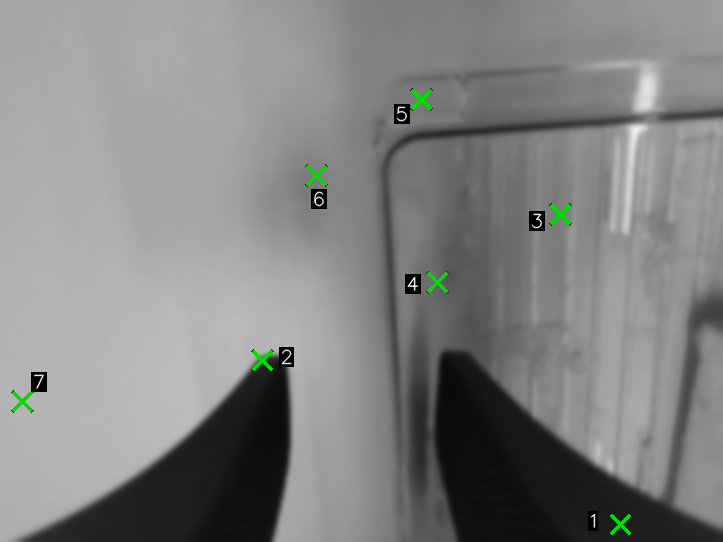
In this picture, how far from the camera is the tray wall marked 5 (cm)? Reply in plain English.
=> Estimated at 16.7 cm.
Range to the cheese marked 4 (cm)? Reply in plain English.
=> 17.4 cm, roughly.
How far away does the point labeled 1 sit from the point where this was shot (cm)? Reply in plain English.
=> Close to 6.3 cm.
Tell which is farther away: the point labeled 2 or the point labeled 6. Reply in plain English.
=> The point labeled 6, I'd say.
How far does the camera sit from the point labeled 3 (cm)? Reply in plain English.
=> I'd say 18.1 cm.
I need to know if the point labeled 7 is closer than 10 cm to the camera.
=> no
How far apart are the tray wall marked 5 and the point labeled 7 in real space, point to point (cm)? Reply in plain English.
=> Around 16.9 cm.
